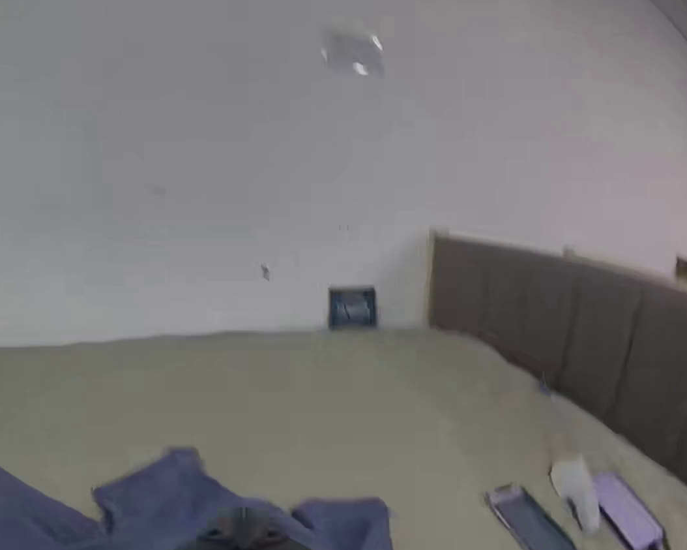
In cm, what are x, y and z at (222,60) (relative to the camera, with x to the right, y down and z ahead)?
(-35.2, -74.3, 109.5)

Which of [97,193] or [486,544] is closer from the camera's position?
[486,544]

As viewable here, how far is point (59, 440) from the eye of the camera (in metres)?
0.45

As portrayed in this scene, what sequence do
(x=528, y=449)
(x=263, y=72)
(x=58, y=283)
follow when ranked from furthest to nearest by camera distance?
(x=263, y=72) > (x=58, y=283) > (x=528, y=449)

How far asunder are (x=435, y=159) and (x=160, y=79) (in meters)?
1.01

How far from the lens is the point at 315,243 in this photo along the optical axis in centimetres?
126.9

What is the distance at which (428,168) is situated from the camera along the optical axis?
1391mm

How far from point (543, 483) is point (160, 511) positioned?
576 millimetres

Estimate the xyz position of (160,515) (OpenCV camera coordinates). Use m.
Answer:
(-0.210, 0.287, 0.338)

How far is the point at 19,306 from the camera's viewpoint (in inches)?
36.28

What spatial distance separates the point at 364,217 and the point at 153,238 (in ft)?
2.36

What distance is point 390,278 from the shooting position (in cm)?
137.8

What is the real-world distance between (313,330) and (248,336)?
245 millimetres

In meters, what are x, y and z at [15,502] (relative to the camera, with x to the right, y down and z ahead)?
(-0.419, 0.286, 0.279)

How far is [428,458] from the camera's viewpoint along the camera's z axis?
1.814 ft

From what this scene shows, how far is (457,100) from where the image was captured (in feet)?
4.63

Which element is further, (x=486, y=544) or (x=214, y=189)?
(x=214, y=189)

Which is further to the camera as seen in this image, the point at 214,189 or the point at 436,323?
the point at 436,323

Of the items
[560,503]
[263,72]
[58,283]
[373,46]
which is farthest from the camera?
[373,46]

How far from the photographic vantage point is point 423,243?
1413 millimetres

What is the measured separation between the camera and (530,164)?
157.4 centimetres

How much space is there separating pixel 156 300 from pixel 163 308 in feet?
0.12

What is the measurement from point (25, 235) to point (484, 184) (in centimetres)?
172.6
